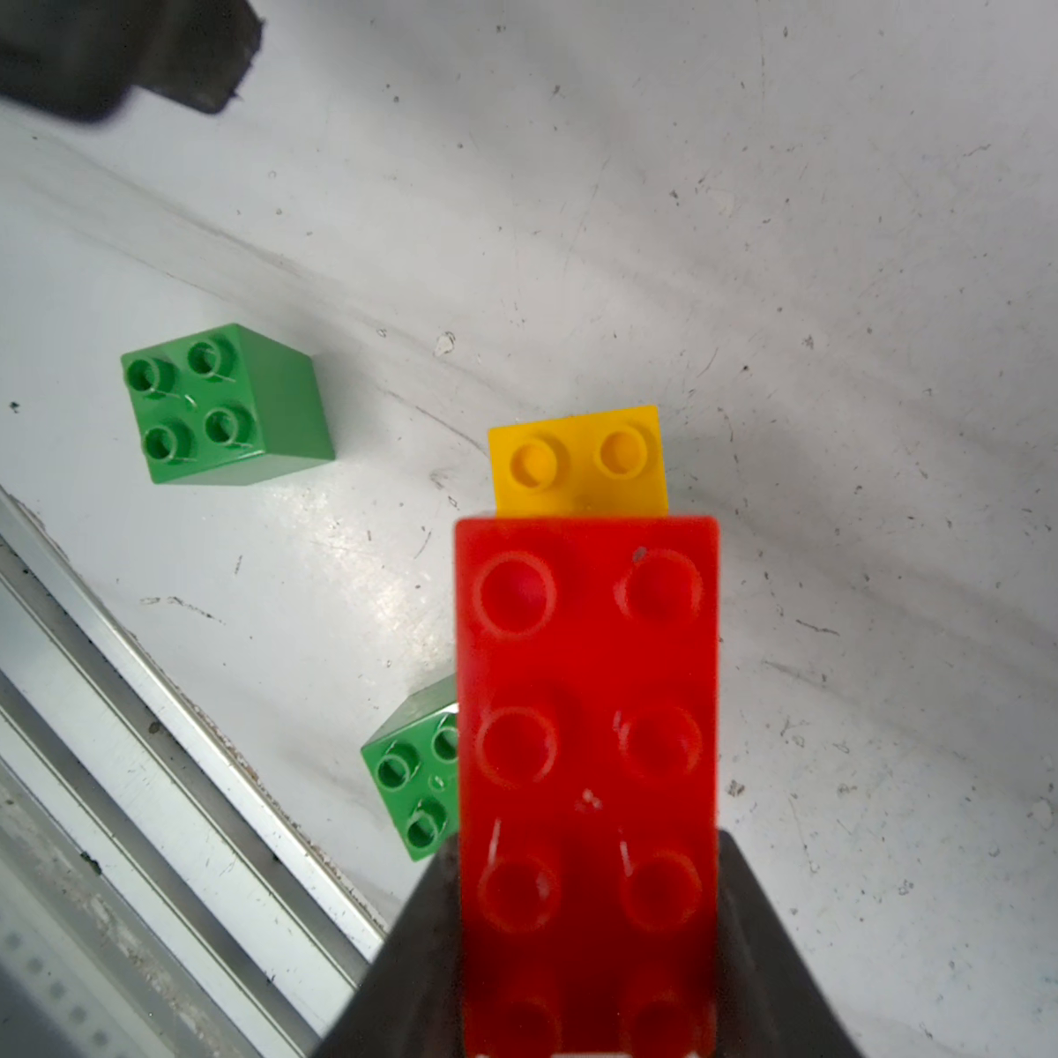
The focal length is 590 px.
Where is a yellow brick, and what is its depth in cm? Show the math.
Position in the image: (584, 465)
Edges: (493, 478), (662, 459)
Size in pixels = sqrt((662 - 493)^2 + (478 - 459)^2) = 170 px
Physical size ≈ 3.1 cm
Distance from the camera = focal length * physical size / size in pixels = 590 * 3.1 / 170 = 10.8 cm
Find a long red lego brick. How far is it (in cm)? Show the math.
Position in the image: (584, 597)
Edges: (459, 787), (714, 787)
Size in pixels = 714 - 459 = 255 px
Physical size ≈ 3.0 cm
Distance from the camera = focal length * physical size / size in pixels = 590 * 3.0 / 255 = 6.9 cm
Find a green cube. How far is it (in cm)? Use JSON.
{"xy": [225, 394], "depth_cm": 14.9}
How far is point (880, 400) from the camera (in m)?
0.181
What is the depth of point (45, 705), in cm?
19.5
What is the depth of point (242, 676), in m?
0.191
